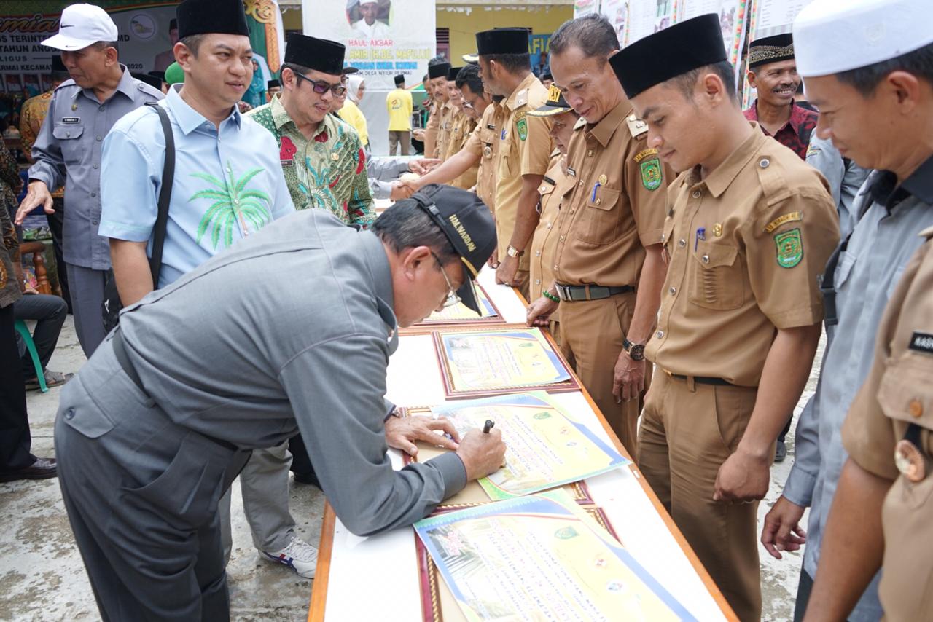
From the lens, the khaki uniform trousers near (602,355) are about 2.1 meters away.
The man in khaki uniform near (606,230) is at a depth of 2.0 meters.
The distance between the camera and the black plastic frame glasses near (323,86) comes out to 2.3 meters.
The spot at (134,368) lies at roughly 1.4 meters from the camera.
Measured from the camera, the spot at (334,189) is 2.4 meters away.
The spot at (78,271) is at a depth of 2.5 meters.
